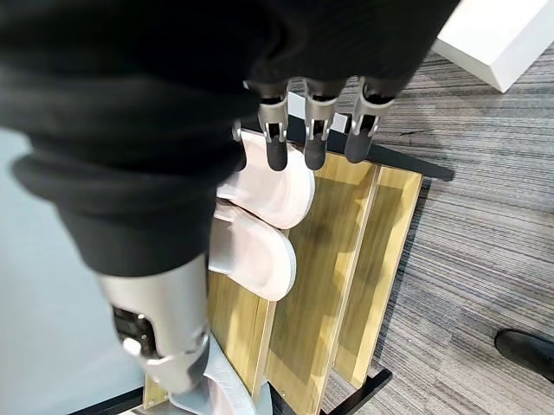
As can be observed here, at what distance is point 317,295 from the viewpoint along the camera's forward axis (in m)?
0.53

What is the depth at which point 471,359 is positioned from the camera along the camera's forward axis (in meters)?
0.57

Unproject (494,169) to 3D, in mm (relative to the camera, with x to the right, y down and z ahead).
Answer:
(455, -100, 536)

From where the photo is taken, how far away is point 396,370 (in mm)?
689

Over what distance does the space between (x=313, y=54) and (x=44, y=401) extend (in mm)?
646

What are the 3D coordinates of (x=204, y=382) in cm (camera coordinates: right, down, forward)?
(-10.4, 28.0, 46.8)

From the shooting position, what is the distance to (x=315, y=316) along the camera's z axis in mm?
531

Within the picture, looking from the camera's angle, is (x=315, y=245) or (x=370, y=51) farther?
(x=315, y=245)

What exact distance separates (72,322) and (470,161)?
2.666 ft

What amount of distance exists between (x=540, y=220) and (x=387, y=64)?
2.050 ft

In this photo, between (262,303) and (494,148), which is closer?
(262,303)

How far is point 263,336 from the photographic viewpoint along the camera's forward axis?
39.2 centimetres

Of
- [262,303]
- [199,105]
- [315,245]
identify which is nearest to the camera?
[199,105]

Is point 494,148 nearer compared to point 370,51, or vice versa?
point 370,51

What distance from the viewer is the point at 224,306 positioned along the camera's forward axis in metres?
0.47

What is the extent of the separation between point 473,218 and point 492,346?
0.26 meters

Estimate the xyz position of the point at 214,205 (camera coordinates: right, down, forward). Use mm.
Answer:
(-13, -4, 67)

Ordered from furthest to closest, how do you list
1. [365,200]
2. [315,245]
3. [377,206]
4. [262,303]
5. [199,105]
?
[377,206] > [315,245] > [365,200] > [262,303] > [199,105]

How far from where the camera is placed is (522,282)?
0.51 meters

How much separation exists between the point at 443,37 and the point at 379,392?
0.82m

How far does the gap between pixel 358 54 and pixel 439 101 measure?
697mm

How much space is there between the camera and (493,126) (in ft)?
1.76

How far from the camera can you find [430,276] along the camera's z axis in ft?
2.06
